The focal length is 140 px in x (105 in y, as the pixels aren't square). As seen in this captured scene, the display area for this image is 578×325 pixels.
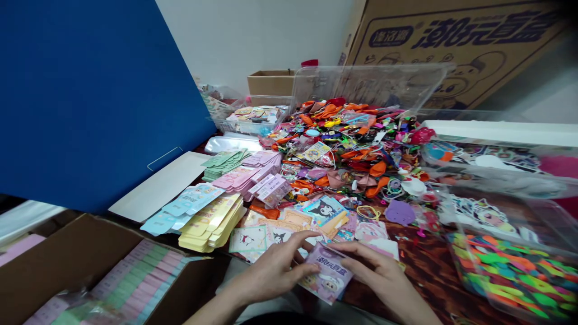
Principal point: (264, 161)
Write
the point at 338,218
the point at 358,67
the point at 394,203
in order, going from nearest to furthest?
the point at 338,218 < the point at 394,203 < the point at 358,67

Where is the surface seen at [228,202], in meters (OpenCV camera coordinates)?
(-0.093, 0.139, 0.363)

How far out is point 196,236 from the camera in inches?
11.41

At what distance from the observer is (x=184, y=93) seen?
51.3 centimetres

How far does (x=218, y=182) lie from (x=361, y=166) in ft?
1.408

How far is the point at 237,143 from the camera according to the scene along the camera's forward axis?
0.618 meters

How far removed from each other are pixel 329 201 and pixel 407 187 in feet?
0.733

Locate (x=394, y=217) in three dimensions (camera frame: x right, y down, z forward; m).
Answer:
(0.336, 0.192, 0.367)

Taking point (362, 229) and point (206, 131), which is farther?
point (206, 131)

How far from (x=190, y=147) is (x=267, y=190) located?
44.8 centimetres

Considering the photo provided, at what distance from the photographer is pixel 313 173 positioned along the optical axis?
44.7cm

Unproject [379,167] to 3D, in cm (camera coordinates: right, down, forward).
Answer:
(31.4, 2.3, 39.0)

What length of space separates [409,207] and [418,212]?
2.4 centimetres

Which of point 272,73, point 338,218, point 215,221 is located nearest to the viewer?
point 215,221

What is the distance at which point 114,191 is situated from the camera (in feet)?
1.494

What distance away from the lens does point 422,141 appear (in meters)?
0.379

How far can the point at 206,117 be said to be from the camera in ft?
2.114

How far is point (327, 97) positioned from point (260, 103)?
1.329 ft

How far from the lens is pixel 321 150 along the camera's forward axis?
472 millimetres

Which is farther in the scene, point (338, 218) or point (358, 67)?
point (358, 67)

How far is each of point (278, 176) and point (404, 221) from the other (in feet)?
1.148

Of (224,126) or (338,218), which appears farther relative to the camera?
(224,126)

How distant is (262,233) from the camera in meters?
0.347
